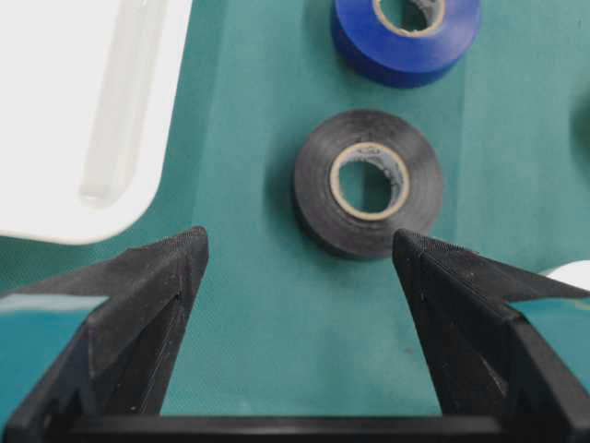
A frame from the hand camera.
how about the black tape @ <369, 236>, is it farther than 20 centimeters from the camera
Return a boolean.
Answer: True
How far does the case @ <74, 111> lie from the point of view of this shot?
Answer: 28 centimeters.
what is distance between the black tape @ <369, 236> and the case @ <74, 111>
Answer: 15 centimeters.
